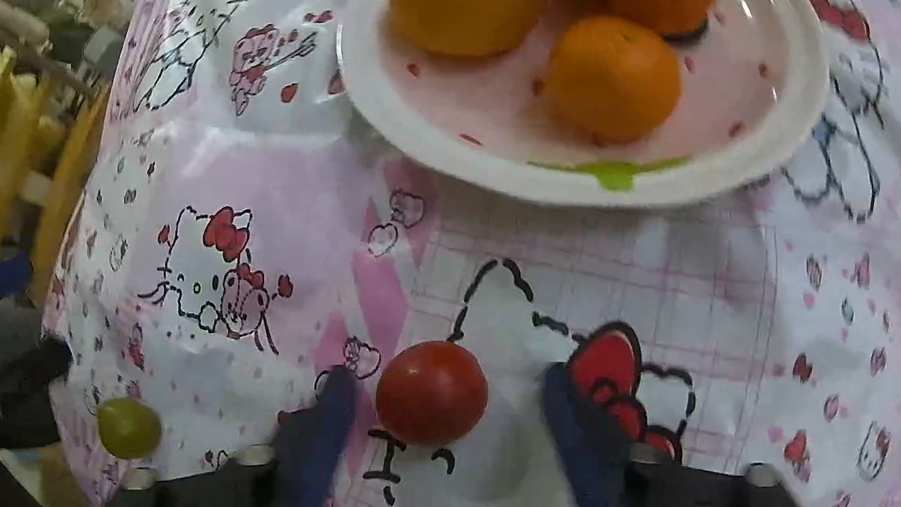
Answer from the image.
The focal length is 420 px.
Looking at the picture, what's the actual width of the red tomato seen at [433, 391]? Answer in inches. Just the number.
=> 1.3
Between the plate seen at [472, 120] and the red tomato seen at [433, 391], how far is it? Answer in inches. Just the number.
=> 3.7
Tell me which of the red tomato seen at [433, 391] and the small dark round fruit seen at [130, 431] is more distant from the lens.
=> small dark round fruit
